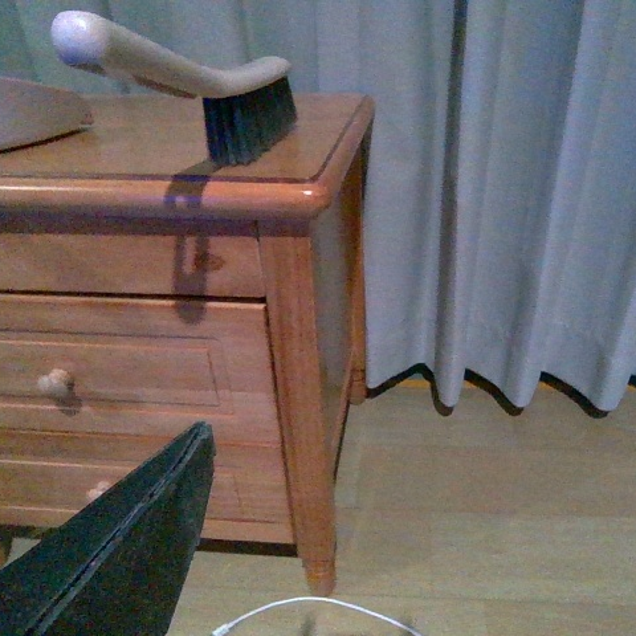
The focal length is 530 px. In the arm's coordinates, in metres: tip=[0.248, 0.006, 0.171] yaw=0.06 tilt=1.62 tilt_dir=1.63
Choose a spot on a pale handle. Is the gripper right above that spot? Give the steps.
Pale handle: pixel (56, 384)
Where the gripper would land: below the image
Gap right in the image ≈ -0.291 m
Gap up in the image ≈ 0.292 m
Image right, in the arm's axes = (cos(yaw), sin(yaw)) = (cos(0.06), sin(0.06)) = (0.998, 0.060)
Image up, in the arm's axes = (-sin(yaw), cos(yaw)) = (-0.060, 0.998)
Move = gap right × image right + gap up × image up = -0.291 × (0.998, 0.060) + 0.292 × (-0.060, 0.998) = (-0.308, 0.274) m
Goal = tip + move = (0.248, 0.006) + (-0.308, 0.274) = (-0.060, 0.280) m
Length of the move = √((-0.308)² + 0.274²) = 0.412 m
Lined up (within 0.02 m)? 0.412 ≥ 0.02, so no
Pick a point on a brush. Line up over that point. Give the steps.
Brush: pixel (247, 100)
Where the gripper would land: below the image
Gap right in the image ≈ -0.113 m
Gap up in the image ≈ 0.365 m
Image right, in the arm's axes = (cos(yaw), sin(yaw)) = (cos(0.06), sin(0.06)) = (0.998, 0.060)
Image up, in the arm's axes = (-sin(yaw), cos(yaw)) = (-0.060, 0.998)
Move = gap right × image right + gap up × image up = -0.113 × (0.998, 0.060) + 0.365 × (-0.060, 0.998) = (-0.135, 0.357) m
Goal = tip + move = (0.248, 0.006) + (-0.135, 0.357) = (0.113, 0.363) m
Length of the move = √((-0.135)² + 0.357²) = 0.382 m
Lined up before the move (within 0.02 m)? 0.382 ≥ 0.02, so no
